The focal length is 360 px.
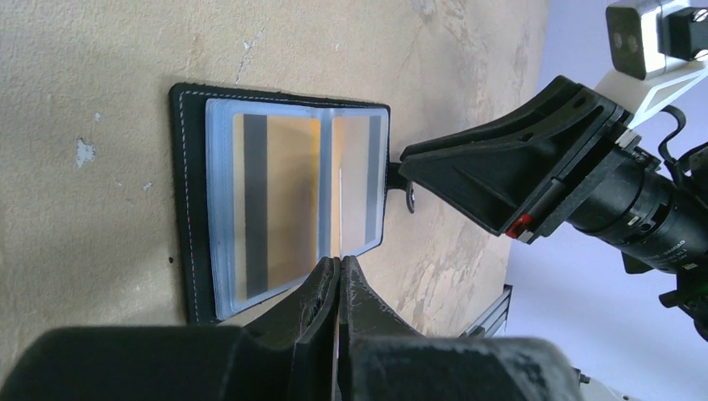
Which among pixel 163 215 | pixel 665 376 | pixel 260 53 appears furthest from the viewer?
pixel 665 376

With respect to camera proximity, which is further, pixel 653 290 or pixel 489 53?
pixel 653 290

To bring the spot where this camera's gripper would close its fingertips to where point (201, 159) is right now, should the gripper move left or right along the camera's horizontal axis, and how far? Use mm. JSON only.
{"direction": "left", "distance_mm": 55}

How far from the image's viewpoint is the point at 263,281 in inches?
6.93

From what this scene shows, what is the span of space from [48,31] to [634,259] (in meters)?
0.343

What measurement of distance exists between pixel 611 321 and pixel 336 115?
67.9 cm

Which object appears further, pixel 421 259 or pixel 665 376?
pixel 665 376

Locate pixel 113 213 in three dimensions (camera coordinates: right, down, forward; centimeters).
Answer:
(-8.7, 0.3, 12.5)

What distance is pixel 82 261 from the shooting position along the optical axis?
0.120 metres

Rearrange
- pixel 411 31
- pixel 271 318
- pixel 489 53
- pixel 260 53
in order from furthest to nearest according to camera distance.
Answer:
pixel 489 53
pixel 411 31
pixel 260 53
pixel 271 318

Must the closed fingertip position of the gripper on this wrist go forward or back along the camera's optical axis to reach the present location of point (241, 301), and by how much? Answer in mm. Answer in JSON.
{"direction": "forward", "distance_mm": 19}

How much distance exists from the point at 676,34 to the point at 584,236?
1.765 ft

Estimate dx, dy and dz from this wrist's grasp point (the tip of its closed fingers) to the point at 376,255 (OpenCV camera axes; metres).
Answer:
(0.021, 0.015, 0.130)

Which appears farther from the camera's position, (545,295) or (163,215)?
(545,295)

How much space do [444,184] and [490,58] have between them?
0.257 meters

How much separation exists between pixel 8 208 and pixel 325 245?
0.137 metres

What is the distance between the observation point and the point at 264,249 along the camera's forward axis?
0.566 ft

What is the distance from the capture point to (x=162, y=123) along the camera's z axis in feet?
0.438

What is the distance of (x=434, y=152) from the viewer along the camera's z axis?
23.8cm

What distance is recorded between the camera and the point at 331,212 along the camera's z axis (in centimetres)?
20.9

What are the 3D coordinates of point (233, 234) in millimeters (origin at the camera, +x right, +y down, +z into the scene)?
(-55, 13, 156)

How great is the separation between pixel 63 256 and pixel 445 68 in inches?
12.08

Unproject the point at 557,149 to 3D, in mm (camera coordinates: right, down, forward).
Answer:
(117, -32, 210)

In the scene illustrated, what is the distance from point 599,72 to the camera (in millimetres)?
616

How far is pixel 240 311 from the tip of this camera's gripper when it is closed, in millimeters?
59

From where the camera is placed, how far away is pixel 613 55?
0.224m

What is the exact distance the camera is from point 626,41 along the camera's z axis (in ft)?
0.670
